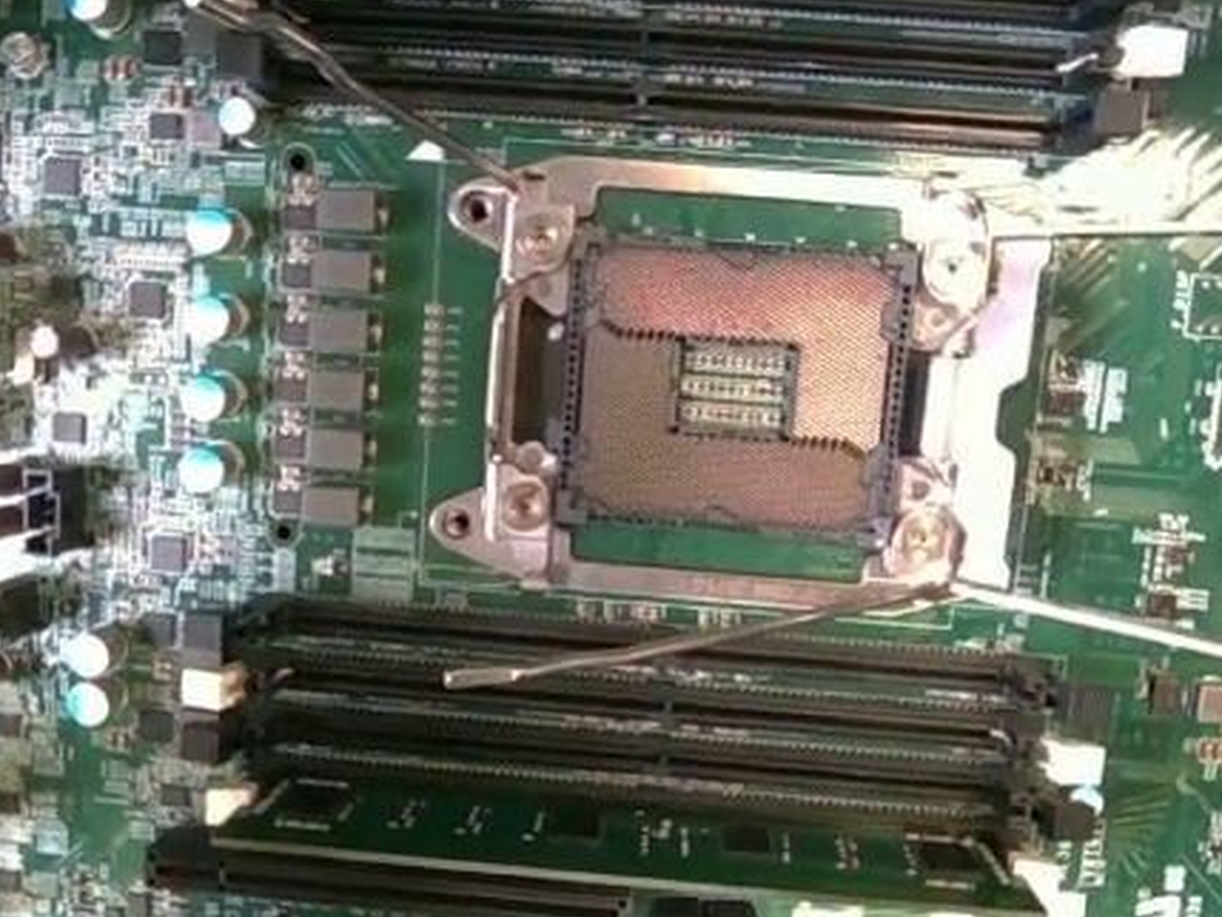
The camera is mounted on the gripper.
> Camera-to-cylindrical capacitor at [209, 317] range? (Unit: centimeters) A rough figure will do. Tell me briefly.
Roughly 19 cm from the viewpoint.
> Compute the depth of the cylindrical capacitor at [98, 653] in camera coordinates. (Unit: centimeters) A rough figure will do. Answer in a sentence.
It's roughly 20 cm from the lens.
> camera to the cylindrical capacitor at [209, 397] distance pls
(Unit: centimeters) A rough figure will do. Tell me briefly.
20 cm from the camera.
